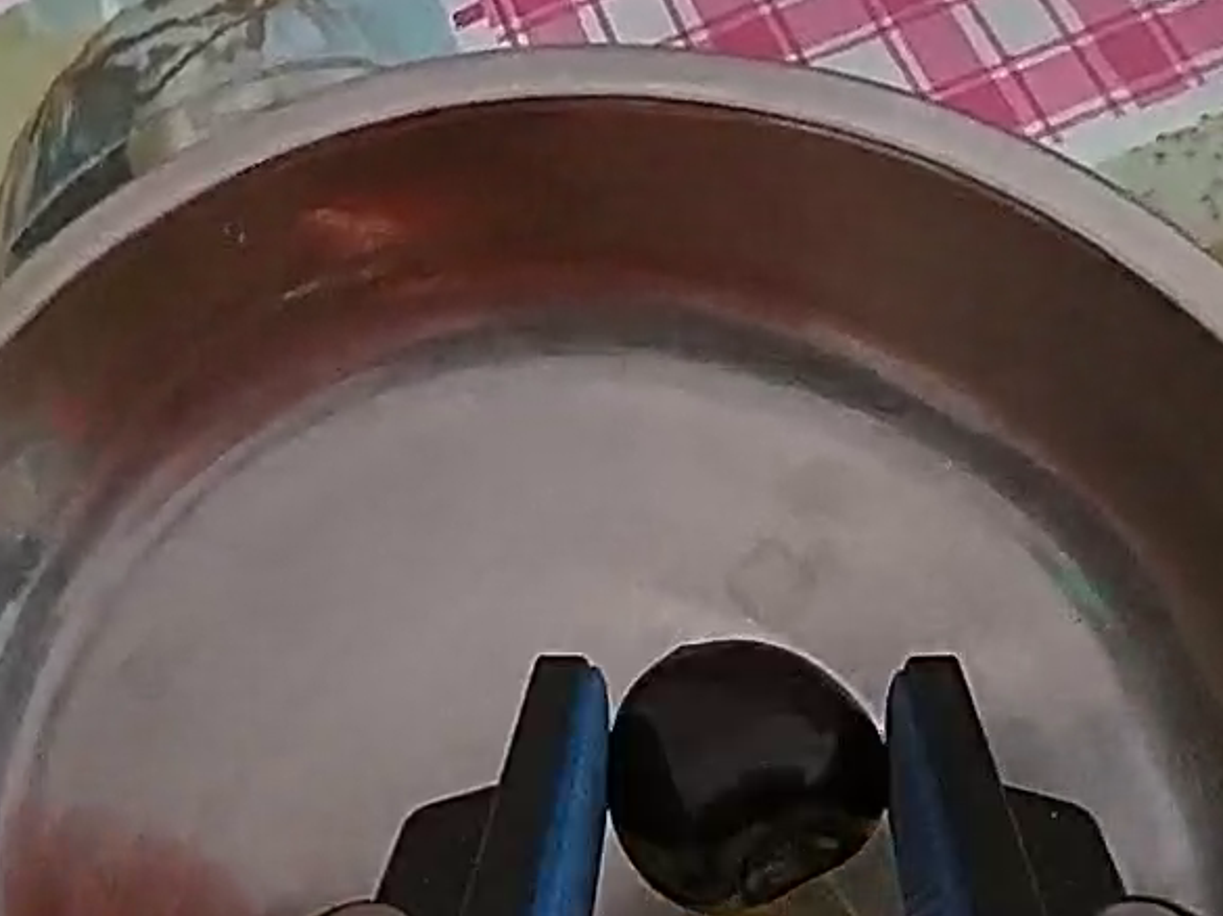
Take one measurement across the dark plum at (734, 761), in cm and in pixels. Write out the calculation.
Real span ≈ 2.8 cm
Endpoints: (672, 650), (802, 882)
Span in the image = √((802 - 672)² + (882 - 650)²) = 266 px
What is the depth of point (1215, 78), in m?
0.181
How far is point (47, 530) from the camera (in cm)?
17.1
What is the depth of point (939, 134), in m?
0.146
